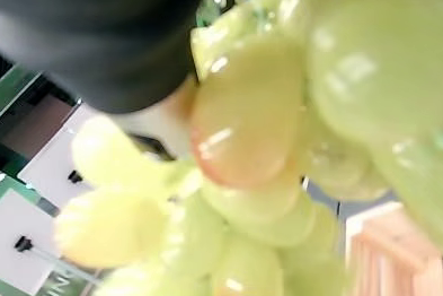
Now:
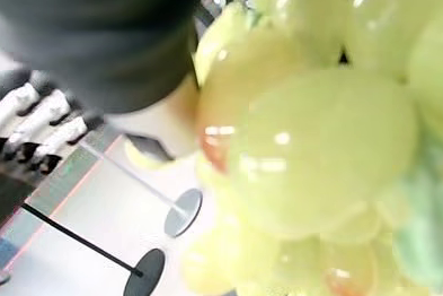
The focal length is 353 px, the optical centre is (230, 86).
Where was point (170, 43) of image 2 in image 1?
on the gripper
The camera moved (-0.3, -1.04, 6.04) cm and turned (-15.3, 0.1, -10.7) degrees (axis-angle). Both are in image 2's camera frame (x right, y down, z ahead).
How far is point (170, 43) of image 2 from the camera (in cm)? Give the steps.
Match in image 1: it moves with the camera, so can't triangulate
Depth ≈ 6.5 cm
